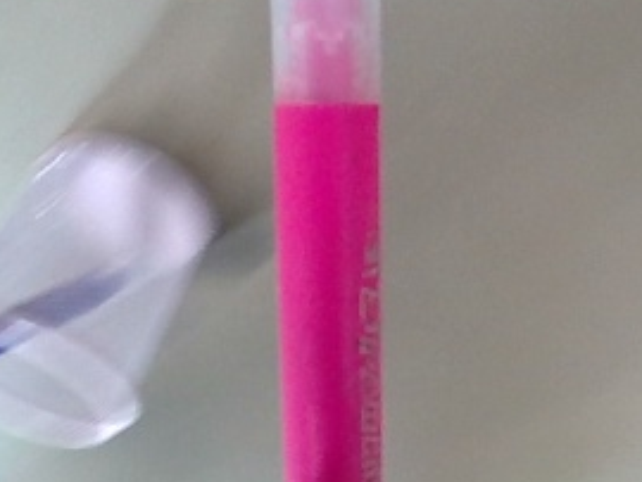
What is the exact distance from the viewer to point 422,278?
40.6cm

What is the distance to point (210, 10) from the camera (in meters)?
0.33

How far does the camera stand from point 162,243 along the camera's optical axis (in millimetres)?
393

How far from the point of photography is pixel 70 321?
35.2cm

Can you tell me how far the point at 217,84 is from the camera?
354 millimetres

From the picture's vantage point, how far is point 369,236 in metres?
0.13

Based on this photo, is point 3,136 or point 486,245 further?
point 3,136

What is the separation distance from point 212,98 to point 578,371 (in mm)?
209

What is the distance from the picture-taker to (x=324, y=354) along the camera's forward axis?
0.13 metres

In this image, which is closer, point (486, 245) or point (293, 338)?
point (293, 338)

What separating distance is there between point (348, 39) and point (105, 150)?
0.920 feet

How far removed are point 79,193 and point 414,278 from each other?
14.5 centimetres

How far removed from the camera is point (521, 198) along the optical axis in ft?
1.14

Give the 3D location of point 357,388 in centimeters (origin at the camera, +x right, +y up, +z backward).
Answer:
(0.6, -2.2, -13.4)

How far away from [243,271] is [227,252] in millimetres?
14

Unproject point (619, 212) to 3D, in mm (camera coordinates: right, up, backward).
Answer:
(111, 11, -335)

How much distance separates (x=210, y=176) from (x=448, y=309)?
0.398ft

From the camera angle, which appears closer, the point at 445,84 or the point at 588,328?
the point at 445,84

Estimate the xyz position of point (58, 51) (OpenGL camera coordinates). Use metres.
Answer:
(-0.100, 0.072, -0.368)

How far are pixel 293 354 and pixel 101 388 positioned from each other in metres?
0.24

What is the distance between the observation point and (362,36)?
0.419ft

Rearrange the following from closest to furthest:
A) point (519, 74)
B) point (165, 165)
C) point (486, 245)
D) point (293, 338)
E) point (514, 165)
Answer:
point (293, 338), point (519, 74), point (514, 165), point (486, 245), point (165, 165)

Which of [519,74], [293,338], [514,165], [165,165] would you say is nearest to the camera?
[293,338]
